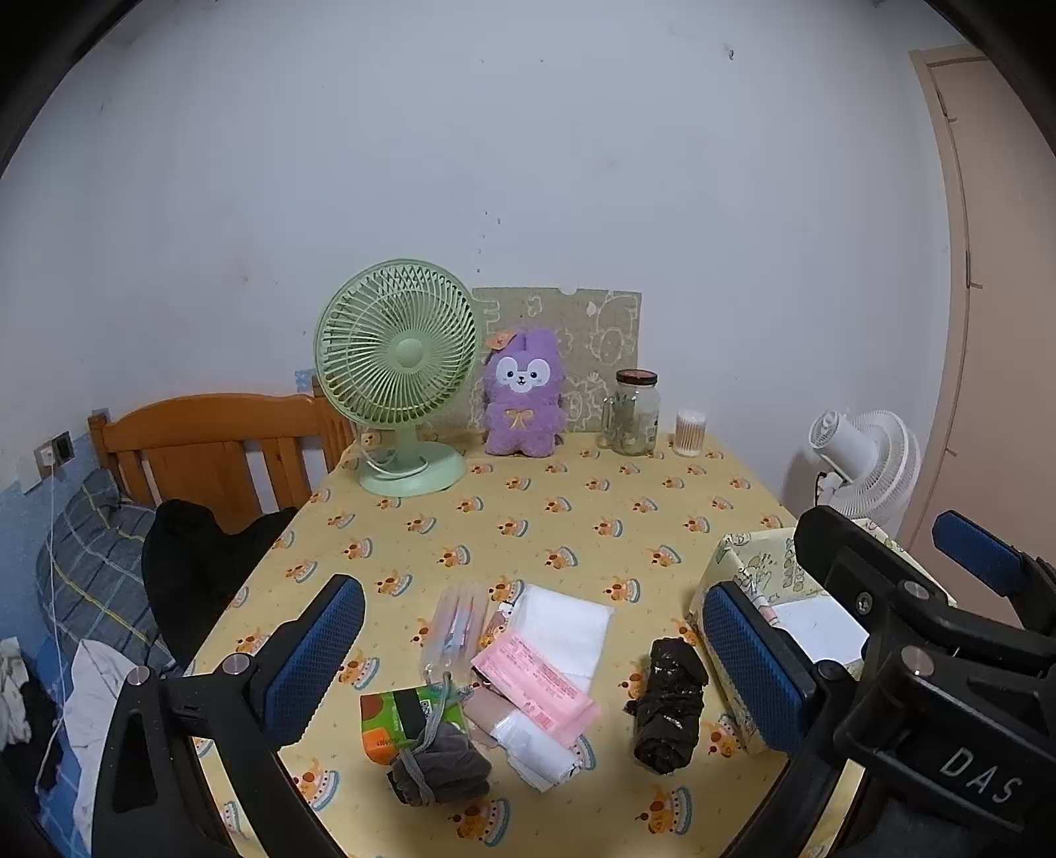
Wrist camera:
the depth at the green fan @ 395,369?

About 45.0 centimeters

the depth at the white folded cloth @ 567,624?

About 27.8 centimeters

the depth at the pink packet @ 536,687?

About 25.0 centimeters

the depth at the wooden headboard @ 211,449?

About 73.1 centimeters

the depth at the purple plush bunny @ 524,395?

About 66.3 centimeters

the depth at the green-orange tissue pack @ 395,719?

About 22.5 centimeters

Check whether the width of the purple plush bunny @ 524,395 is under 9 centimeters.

No

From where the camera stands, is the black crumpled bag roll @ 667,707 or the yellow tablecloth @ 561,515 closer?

The black crumpled bag roll

